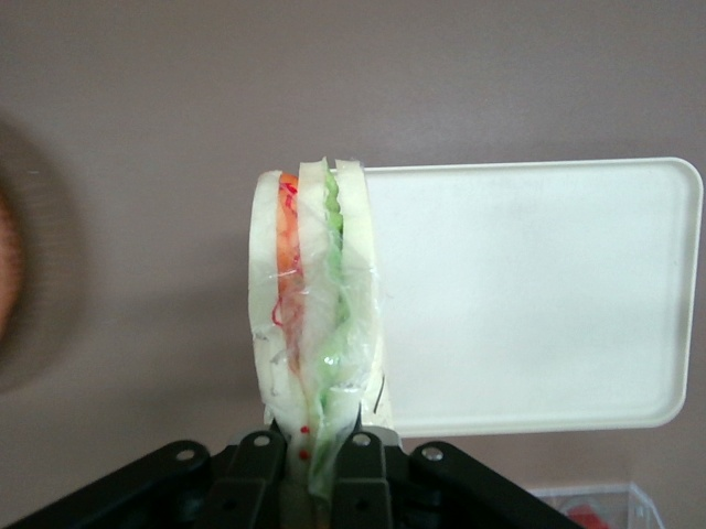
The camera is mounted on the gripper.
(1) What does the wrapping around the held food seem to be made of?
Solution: Thin clear plastic.
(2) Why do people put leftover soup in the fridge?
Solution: To keep it from spoiling.
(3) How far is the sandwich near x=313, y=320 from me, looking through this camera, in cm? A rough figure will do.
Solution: About 14 centimeters
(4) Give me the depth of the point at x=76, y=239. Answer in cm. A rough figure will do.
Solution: About 41 centimeters
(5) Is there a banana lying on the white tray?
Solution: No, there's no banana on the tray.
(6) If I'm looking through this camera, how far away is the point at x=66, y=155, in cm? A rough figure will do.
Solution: About 40 centimeters
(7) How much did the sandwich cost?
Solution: Can't tell from the photo.
